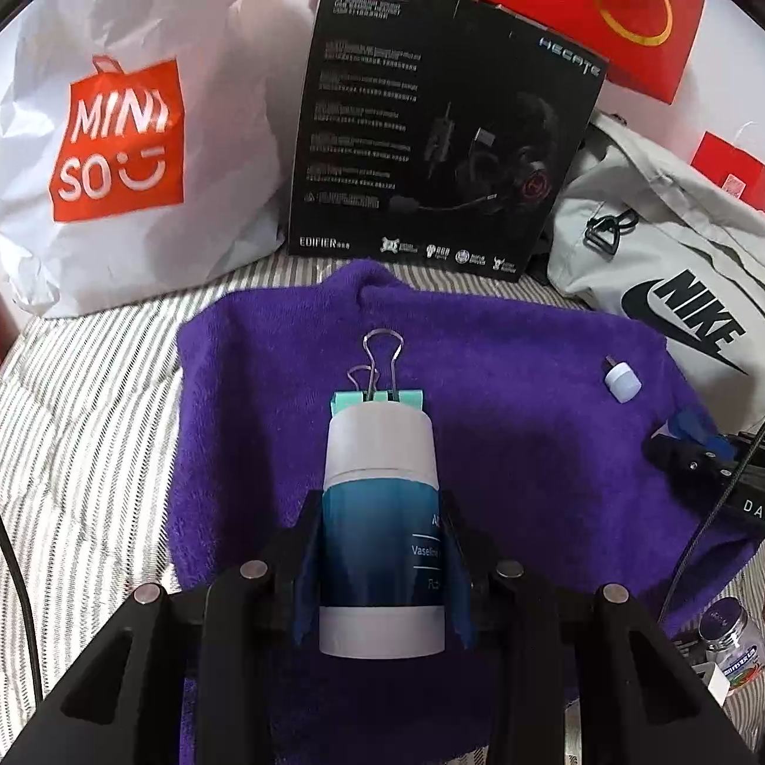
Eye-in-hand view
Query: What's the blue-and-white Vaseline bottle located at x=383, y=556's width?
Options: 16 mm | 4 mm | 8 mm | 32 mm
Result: 32 mm
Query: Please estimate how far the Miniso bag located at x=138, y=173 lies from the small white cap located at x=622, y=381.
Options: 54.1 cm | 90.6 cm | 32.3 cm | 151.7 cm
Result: 32.3 cm
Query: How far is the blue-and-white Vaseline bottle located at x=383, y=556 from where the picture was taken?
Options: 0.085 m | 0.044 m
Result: 0.085 m
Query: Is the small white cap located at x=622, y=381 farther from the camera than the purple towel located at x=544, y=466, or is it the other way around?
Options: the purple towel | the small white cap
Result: the small white cap
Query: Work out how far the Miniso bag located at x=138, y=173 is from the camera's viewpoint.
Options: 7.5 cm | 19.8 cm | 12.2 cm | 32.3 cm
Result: 12.2 cm
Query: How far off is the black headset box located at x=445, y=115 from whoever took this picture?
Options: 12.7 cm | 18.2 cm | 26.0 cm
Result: 18.2 cm
